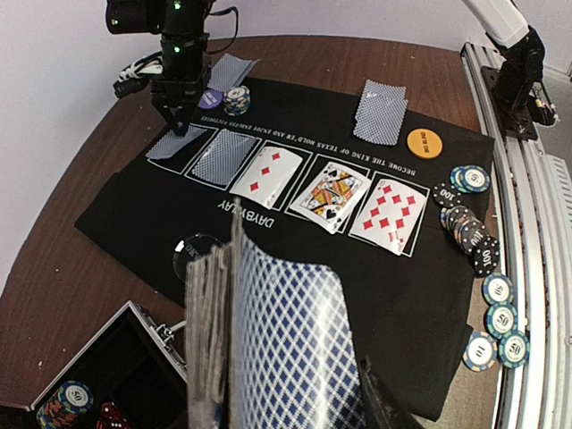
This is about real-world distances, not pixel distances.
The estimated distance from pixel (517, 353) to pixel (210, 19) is 88.6cm.
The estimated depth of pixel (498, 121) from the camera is 38.0cm.
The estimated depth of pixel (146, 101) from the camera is 51.7cm.
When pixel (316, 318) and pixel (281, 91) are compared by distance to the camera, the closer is pixel (316, 318).
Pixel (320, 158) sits 37.3cm from the camera.
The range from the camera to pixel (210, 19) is 63.1cm.
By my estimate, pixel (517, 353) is 22.3cm from the camera.
